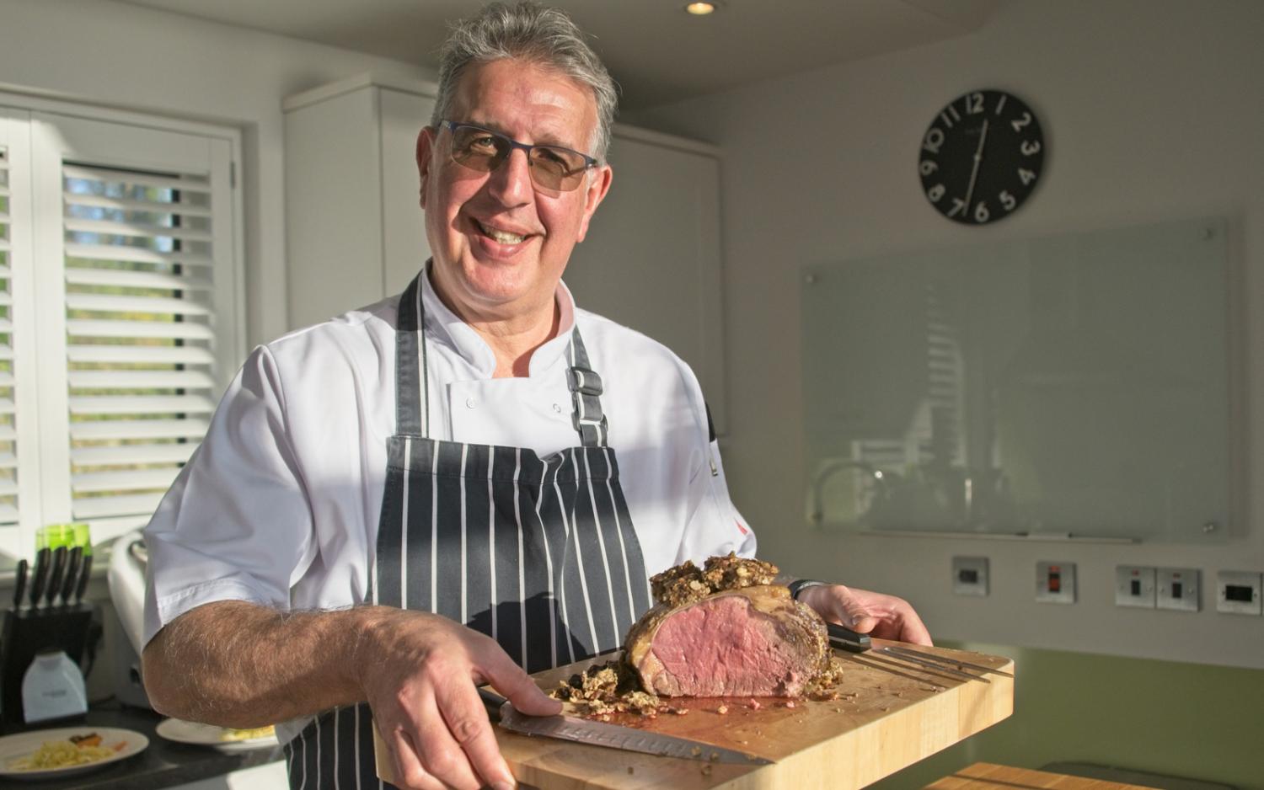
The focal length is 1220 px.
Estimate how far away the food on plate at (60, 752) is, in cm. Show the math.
Edges: (10, 765), (124, 741)
Actual size across the line of sight ≈ 23.2 cm
Apparent size = √((124 − 10)² + (765 − 741)²) = 116 px
Depth = focal length × actual size / apparent size = 1220 × 23.2 / 116 = 244.0 cm
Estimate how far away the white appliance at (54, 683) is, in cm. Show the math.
Edges: (54, 651), (54, 720)
Actual size across the line of sight ≈ 15.5 cm
Apparent size = 720 − 651 = 69 px
Depth = focal length × actual size / apparent size = 1220 × 15.5 / 69 = 274.1 cm
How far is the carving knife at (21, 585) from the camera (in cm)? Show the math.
Edges: (23, 559), (17, 611)
Actual size across the line of sight ≈ 11.9 cm
Apparent size = √((23 − 17)² + (611 − 559)²) = 52 px
Depth = focal length × actual size / apparent size = 1220 × 11.9 / 52 = 279.2 cm
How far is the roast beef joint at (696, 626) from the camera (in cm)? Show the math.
Edges: (552, 694), (837, 662)
Actual size across the line of sight ≈ 30.8 cm
Apparent size = √((837 − 552)² + (694 − 662)²) = 287 px
Depth = focal length × actual size / apparent size = 1220 × 30.8 / 287 = 130.9 cm
